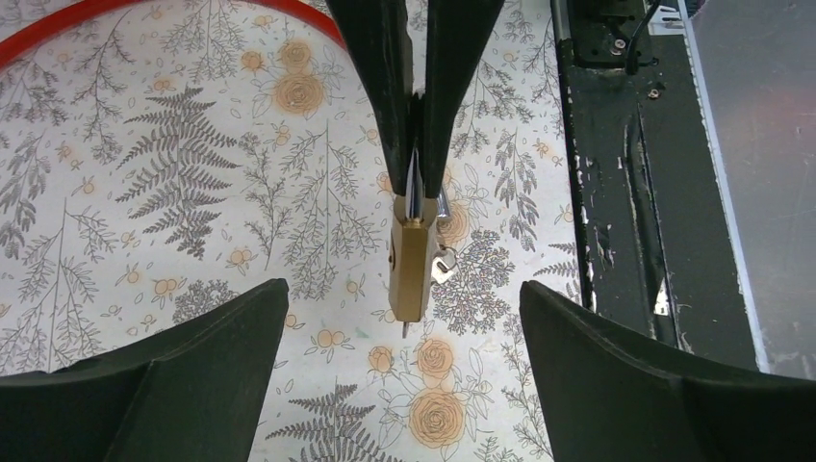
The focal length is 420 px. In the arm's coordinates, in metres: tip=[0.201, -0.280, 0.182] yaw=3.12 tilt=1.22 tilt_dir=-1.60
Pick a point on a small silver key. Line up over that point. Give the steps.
Small silver key: at (444, 267)
Where the gripper would land: (403, 290)
Gap right in the picture ~ 0.031 m
Gap up in the picture ~ 0.054 m
Picture right, in the arm's axes = (cos(yaw), sin(yaw)) = (cos(3.12), sin(3.12)) = (-1.000, 0.022)
Picture up, in the arm's axes = (-sin(yaw), cos(yaw)) = (-0.022, -1.000)
Move = gap right * picture right + gap up * picture up = 0.031 * (-1.000, 0.022) + 0.054 * (-0.022, -1.000) = (-0.032, -0.053) m
Goal = tip + move = (0.201, -0.280) + (-0.032, -0.053) = (0.169, -0.333) m
Distance to move = sqrt((-0.032)**2 + (-0.053)**2) = 0.062 m
Lined up to begin with (within 0.02 m)? 0.062 >= 0.02, so no
